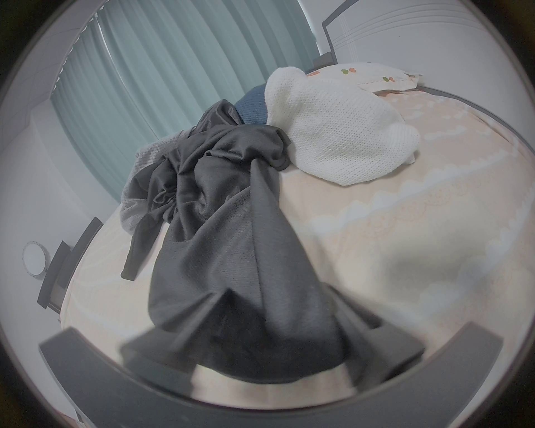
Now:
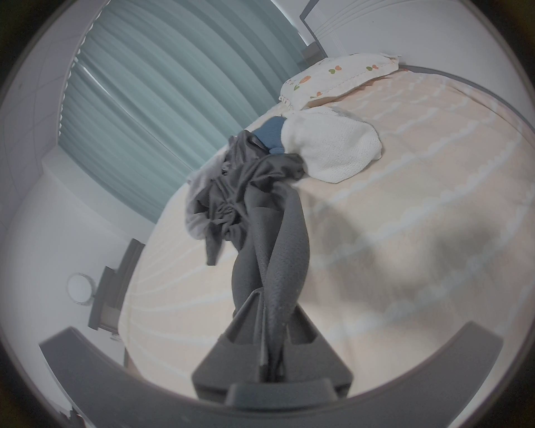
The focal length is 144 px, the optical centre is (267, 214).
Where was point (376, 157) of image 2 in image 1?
[409, 158]
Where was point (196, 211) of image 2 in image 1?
[132, 194]
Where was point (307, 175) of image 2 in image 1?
[293, 167]
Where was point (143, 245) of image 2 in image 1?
[101, 226]
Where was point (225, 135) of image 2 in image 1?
hidden
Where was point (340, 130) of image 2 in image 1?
[365, 100]
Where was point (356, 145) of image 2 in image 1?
[388, 129]
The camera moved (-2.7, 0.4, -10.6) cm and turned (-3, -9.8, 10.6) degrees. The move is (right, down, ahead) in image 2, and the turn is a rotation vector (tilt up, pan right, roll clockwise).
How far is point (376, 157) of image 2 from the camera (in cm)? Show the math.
Same point in image 1: (409, 158)
Lens distortion: too large to triangulate
Depth ≈ 16.9 cm
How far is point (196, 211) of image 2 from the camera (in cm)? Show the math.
Same point in image 1: (132, 194)
Lens distortion: too large to triangulate
Depth ≈ 35.3 cm
